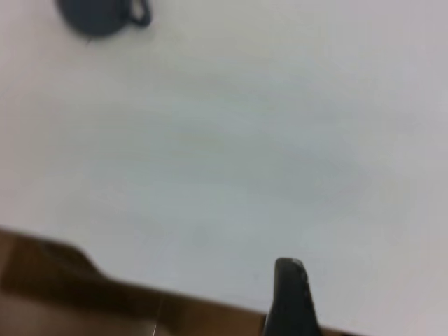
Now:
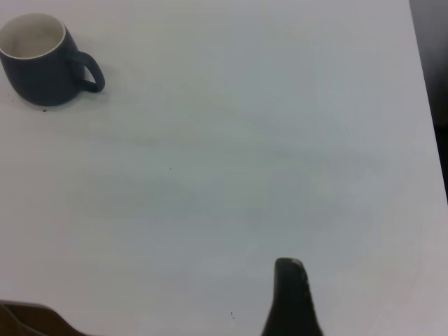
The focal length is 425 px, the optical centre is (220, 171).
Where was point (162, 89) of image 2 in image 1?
[210, 30]
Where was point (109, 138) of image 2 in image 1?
[151, 78]
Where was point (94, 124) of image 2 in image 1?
[136, 61]
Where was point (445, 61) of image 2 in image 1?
out of view
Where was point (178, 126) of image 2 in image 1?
[222, 72]
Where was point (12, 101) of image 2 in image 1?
[56, 27]
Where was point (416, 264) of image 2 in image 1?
out of view
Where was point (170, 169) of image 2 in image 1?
[209, 117]
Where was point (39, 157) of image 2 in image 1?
[79, 90]
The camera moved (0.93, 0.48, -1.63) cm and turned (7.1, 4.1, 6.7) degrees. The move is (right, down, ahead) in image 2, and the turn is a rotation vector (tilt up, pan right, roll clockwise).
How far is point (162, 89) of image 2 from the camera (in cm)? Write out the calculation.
In image 1: (210, 30)
Lens distortion: small
With the camera's turn undone = (210, 30) rotated by (-7.1, -4.1, -6.7) degrees = (167, 90)
Shift in x = 167 − 162 = 5 px, too small to triangulate
Depth ≈ 57.7 cm
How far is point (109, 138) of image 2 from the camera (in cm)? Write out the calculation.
In image 1: (151, 78)
Lens distortion: small
With the camera's turn undone = (151, 78) rotated by (-7.1, -4.1, -6.7) degrees = (114, 141)
Shift in x = 114 − 109 = 5 px, too small to triangulate
Depth ≈ 53.6 cm
